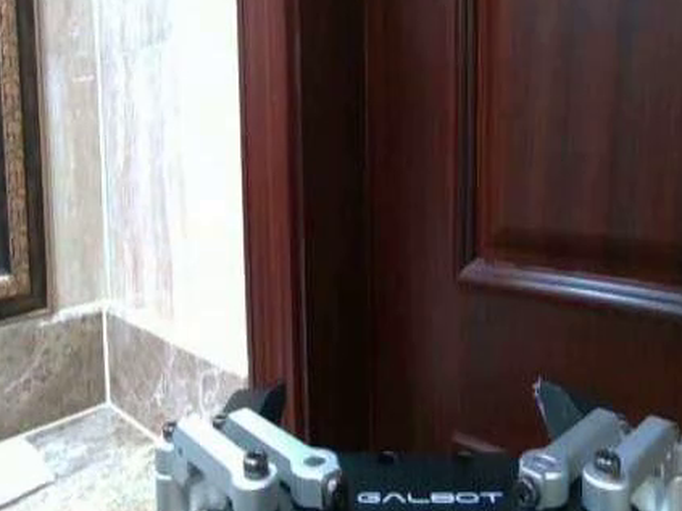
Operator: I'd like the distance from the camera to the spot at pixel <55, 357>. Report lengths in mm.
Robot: 796 mm
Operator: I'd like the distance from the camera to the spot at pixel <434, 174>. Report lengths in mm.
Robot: 537 mm
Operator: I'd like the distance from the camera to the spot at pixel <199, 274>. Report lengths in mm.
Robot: 680 mm
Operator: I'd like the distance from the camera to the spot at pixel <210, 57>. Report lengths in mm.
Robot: 631 mm
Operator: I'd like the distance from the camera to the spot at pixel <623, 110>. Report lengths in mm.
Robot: 408 mm
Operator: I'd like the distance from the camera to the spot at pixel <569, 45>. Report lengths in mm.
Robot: 432 mm
